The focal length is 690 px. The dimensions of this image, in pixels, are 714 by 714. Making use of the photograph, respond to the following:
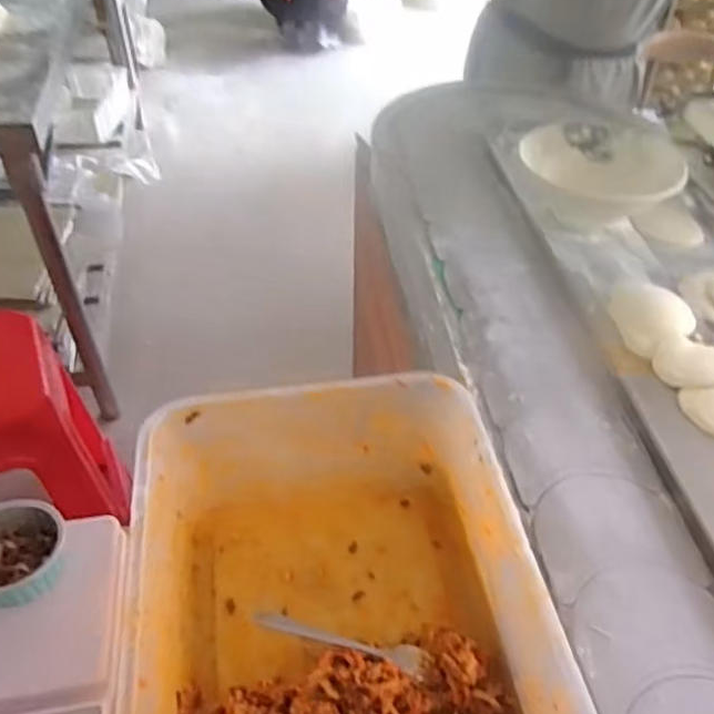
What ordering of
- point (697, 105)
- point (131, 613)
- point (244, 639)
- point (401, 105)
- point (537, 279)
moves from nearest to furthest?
point (131, 613), point (244, 639), point (537, 279), point (697, 105), point (401, 105)

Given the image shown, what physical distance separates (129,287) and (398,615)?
1687mm

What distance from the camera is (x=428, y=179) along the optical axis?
109.5 centimetres

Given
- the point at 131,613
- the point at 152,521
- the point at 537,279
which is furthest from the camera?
the point at 537,279

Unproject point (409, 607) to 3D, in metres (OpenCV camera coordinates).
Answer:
(0.046, 0.214, 0.571)

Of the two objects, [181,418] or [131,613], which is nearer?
[131,613]

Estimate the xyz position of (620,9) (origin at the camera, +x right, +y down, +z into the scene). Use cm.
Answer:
(47.6, -61.9, 125.7)

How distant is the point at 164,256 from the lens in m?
2.137

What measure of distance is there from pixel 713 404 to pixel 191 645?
0.543 metres

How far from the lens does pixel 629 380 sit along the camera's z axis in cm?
71.2

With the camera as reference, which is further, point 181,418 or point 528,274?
point 528,274

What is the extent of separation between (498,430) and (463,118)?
0.728 meters

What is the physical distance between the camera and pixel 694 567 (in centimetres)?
56.6

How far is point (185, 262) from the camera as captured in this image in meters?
2.149

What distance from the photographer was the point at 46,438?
1129 mm

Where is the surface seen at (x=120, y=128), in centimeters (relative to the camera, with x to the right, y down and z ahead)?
(-85.5, -82.7, 268.6)

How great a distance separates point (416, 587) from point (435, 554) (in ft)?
0.125

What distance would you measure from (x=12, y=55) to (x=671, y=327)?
1416 mm

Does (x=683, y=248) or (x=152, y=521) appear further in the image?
(x=683, y=248)

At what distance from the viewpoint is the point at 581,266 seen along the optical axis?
2.883 feet

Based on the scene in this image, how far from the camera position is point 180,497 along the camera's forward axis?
621mm

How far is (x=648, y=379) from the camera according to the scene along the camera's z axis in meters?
0.710

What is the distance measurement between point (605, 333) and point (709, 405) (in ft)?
0.471
